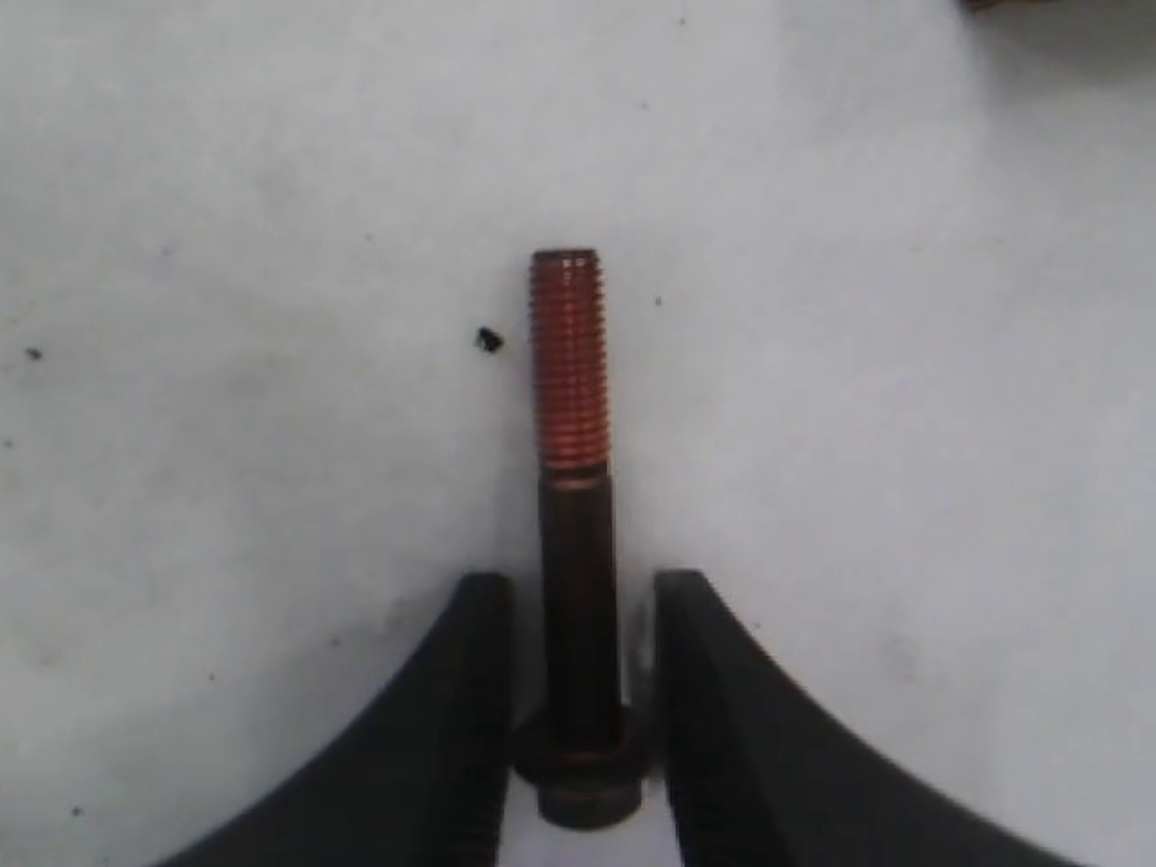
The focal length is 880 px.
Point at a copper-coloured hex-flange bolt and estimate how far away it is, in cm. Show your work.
Location: (580, 750)
Endpoints: (581, 250), (581, 828)
Apparent size = 828 - 250 = 578 px
Actual size ~ 7.2 cm
Depth = focal length * actual size / apparent size = 880 * 7.2 / 578 = 11.0 cm
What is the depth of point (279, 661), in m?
0.109
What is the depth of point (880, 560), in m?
0.138
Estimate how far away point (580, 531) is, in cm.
10.8
